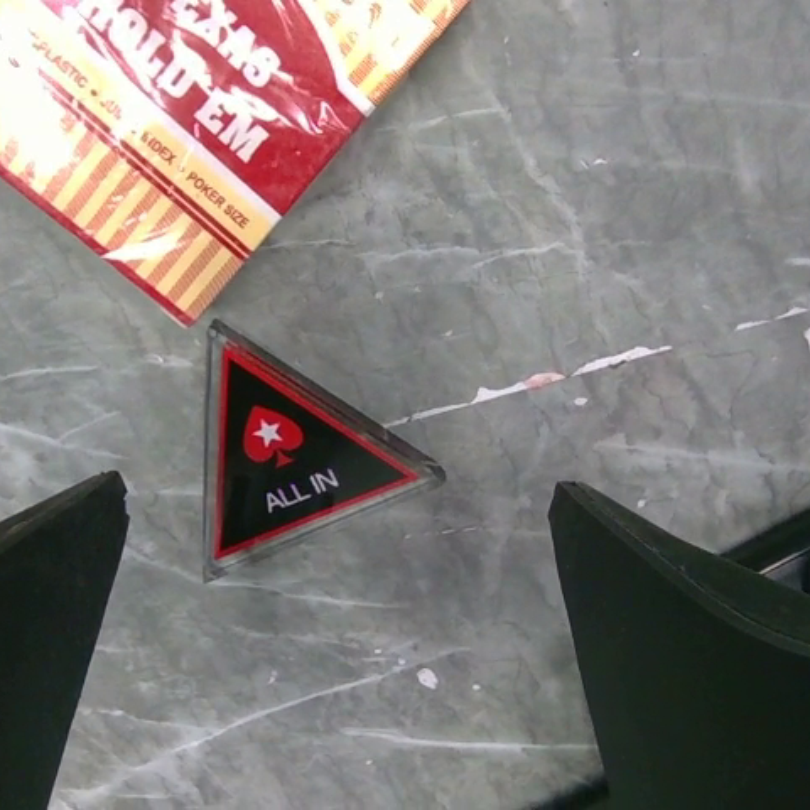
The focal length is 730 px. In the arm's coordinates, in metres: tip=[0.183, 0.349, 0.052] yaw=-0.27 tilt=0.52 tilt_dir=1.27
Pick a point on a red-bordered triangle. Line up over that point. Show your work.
Red-bordered triangle: at (306, 463)
Where the gripper would land: (338, 428)
Gap right in the picture ≈ -0.008 m
Gap up in the picture ≈ -0.009 m
Picture right, in the arm's axes = (cos(yaw), sin(yaw)) = (cos(-0.27), sin(-0.27)) = (0.964, -0.267)
Picture up, in the arm's axes = (-sin(yaw), cos(yaw)) = (0.267, 0.964)
Move = gap right × picture right + gap up × picture up = -0.008 × (0.964, -0.267) + (-0.009) × (0.267, 0.964) = (-0.010, -0.007) m
Goal = tip + move = (0.183, 0.349) + (-0.010, -0.007) = (0.173, 0.342) m
Length of the move = √((-0.010)² + (-0.007)²) = 0.012 m
Lined up before moving (within 0.02 m)? 0.012 < 0.02, so yes
